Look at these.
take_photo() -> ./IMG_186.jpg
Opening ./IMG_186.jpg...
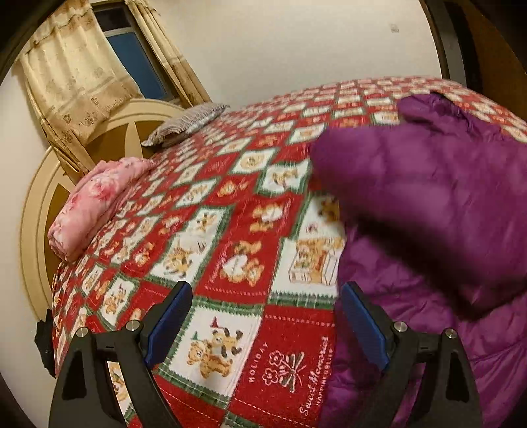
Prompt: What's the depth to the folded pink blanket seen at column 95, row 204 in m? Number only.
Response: 0.521

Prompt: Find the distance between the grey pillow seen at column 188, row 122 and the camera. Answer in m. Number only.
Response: 1.068

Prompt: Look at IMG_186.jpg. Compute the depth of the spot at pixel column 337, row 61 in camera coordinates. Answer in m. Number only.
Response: 1.327

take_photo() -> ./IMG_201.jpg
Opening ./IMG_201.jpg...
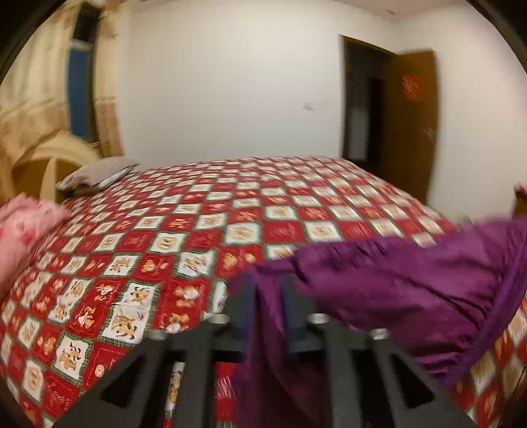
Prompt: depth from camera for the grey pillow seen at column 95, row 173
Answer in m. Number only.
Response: 0.869

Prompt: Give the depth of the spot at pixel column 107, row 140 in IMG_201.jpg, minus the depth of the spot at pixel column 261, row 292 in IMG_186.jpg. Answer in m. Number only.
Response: 1.050

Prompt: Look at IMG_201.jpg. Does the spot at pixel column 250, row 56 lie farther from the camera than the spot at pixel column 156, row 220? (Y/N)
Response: Y

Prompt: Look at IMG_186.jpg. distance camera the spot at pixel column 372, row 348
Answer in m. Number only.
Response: 0.063

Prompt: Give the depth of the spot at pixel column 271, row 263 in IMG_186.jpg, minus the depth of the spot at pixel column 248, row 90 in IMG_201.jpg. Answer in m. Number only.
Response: -1.560

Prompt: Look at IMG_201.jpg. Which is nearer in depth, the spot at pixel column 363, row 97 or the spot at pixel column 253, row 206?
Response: spot at pixel column 253, row 206

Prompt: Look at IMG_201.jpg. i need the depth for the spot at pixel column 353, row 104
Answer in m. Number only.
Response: 3.308

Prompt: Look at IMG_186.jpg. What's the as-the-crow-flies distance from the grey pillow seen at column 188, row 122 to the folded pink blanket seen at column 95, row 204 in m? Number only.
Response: 0.798

